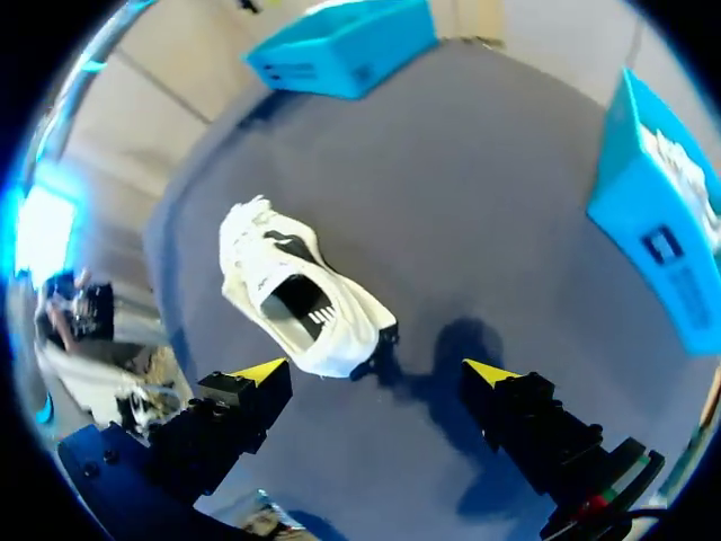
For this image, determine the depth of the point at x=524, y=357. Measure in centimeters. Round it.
21 cm.
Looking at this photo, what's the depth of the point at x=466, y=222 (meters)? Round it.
0.25 m.
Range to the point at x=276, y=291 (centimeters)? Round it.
26 cm.
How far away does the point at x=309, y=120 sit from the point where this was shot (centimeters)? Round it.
37 cm.
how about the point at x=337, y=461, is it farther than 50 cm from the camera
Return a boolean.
False
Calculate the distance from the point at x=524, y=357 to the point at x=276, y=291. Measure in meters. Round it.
0.29 m.
